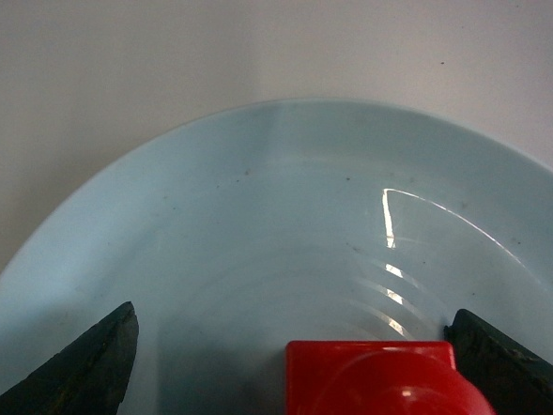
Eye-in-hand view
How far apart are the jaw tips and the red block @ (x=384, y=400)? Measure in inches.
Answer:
Distance from the claw tips to the red block @ (x=384, y=400) is estimated at 1.6 inches.
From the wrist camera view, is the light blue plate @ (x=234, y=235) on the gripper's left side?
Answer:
yes
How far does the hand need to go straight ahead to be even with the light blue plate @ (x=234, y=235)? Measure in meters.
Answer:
To be level with the light blue plate @ (x=234, y=235), the gripper must still advance 0.023 meters.
